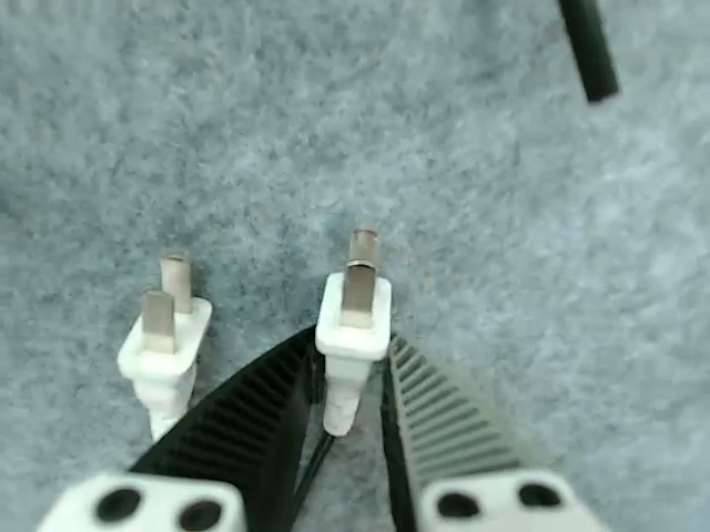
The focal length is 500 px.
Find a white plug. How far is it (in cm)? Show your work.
Pixel: (159, 351)
Opposite edges: (147, 407), (183, 257)
Size in pixels = √((183 - 147)² + (407 - 257)²) = 154 px
Actual size ≈ 3.9 cm
Distance from the camera = focal length · actual size / size in pixels = 500 · 3.9 / 154 = 12.7 cm
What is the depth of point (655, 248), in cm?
13.4
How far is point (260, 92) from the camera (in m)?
0.124
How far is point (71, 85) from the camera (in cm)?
12.5
